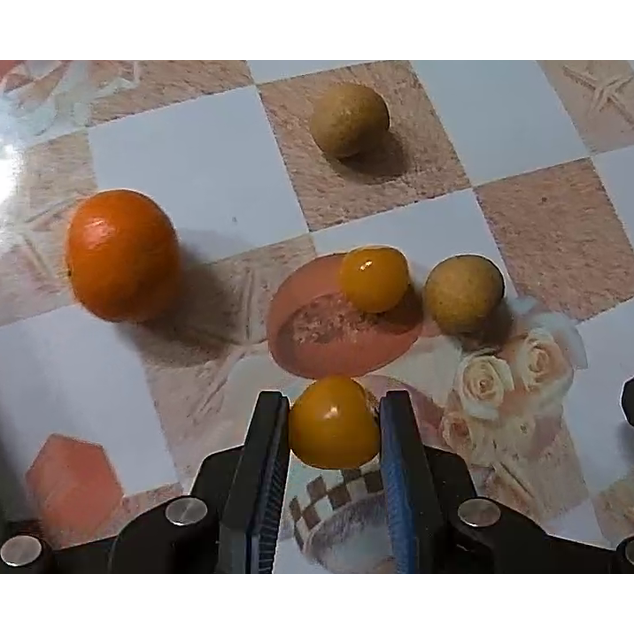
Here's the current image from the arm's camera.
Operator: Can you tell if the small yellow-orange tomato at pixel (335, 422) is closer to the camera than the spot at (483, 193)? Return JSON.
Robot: {"result": true}
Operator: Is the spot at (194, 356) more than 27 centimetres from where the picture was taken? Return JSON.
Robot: {"result": false}
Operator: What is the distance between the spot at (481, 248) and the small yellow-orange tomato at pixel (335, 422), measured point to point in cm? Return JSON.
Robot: {"result_cm": 10.6}
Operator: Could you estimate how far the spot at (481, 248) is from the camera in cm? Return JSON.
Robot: {"result_cm": 19.3}
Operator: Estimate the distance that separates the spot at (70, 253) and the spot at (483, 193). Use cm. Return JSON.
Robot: {"result_cm": 14.8}
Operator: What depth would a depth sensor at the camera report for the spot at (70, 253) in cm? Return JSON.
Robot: {"result_cm": 14.0}
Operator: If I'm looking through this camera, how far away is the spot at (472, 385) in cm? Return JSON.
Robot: {"result_cm": 18.2}
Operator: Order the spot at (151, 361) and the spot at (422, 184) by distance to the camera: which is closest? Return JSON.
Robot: {"result": "spot at (151, 361)"}
